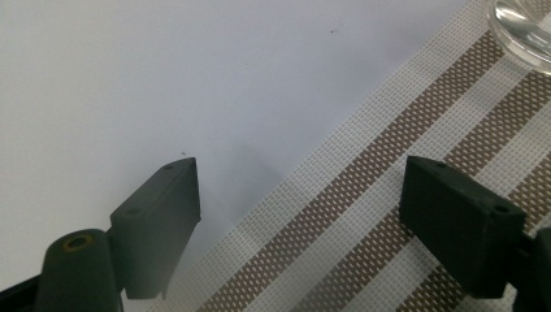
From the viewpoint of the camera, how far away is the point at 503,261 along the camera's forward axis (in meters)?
0.061

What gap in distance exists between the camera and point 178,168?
8.9 cm

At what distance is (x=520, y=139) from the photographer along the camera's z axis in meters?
0.103

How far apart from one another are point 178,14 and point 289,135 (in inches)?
3.81

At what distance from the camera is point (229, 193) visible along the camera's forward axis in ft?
0.392

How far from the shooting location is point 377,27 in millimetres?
129

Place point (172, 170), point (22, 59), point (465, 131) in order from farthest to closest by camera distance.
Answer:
point (22, 59) > point (465, 131) > point (172, 170)

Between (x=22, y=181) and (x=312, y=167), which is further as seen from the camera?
(x=22, y=181)

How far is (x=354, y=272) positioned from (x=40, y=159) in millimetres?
160

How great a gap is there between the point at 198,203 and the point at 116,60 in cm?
9.8

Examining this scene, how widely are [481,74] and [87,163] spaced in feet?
0.594

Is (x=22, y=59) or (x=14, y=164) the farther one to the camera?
(x=22, y=59)

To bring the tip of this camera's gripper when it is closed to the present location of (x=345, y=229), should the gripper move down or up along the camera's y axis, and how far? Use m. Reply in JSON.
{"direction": "down", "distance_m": 0.021}

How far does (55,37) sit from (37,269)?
5.22 inches

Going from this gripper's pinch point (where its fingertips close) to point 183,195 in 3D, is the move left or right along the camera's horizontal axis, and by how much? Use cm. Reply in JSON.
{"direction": "left", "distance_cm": 3.7}

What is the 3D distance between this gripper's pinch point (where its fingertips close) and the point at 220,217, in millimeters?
37

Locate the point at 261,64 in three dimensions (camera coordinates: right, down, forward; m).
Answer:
(-0.006, -0.044, 0.135)

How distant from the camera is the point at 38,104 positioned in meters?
0.155

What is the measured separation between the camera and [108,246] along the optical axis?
0.060 meters

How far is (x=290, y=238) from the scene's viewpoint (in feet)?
0.358

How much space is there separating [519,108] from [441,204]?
70 mm

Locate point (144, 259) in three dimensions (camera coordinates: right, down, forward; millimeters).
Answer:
(-31, 24, 66)

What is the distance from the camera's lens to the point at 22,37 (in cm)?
17.4

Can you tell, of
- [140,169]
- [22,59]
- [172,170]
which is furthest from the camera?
[22,59]

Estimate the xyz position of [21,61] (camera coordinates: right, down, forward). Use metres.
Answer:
(-0.152, -0.056, 0.168)

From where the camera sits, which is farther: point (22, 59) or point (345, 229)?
point (22, 59)

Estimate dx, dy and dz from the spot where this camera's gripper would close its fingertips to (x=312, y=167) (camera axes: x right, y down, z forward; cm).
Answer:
(0.6, -0.2, 0.3)
